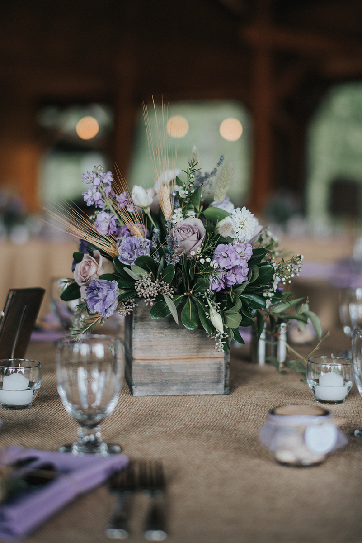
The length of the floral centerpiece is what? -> 0.41 m
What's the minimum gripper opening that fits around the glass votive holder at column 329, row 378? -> 0.07 m
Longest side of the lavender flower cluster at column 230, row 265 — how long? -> 0.08 m
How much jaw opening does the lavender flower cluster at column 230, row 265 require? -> 0.06 m
